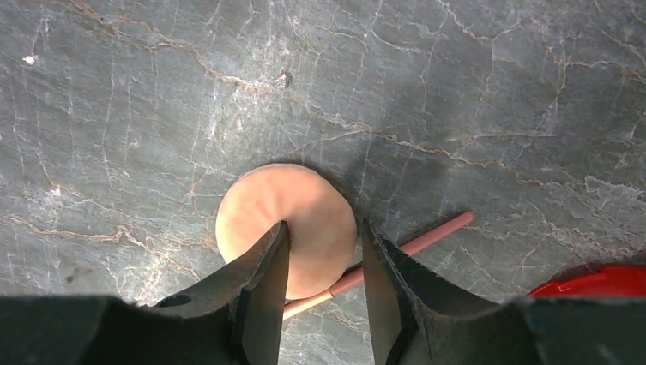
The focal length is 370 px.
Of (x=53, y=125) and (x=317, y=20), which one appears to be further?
(x=53, y=125)

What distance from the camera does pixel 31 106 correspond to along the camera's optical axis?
0.528ft

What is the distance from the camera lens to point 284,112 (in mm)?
143

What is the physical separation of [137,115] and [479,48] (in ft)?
0.439

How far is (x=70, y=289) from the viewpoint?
0.191 metres

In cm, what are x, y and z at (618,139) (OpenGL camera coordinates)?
(10.3, 1.5, -12.6)

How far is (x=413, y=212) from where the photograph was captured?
147mm

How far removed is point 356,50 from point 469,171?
0.061m

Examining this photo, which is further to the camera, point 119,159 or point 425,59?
point 119,159

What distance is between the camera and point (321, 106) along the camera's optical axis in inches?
5.52

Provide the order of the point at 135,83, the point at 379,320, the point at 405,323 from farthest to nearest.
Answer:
the point at 135,83 → the point at 379,320 → the point at 405,323

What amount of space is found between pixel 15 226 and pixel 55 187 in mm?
37

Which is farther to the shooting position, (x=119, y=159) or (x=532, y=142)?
(x=119, y=159)

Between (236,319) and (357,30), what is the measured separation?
0.105m

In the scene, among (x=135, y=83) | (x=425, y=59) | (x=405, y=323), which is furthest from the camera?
(x=135, y=83)

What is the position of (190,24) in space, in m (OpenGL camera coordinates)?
(-0.049, 0.059, -0.139)

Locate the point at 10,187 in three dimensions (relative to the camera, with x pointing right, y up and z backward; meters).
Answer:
(-0.148, -0.002, -0.177)

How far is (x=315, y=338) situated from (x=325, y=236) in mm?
61

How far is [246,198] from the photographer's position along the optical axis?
0.147 metres

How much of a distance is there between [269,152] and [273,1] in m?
0.055

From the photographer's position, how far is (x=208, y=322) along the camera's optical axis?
0.163ft

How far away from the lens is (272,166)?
146 mm

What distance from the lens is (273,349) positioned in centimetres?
10.1
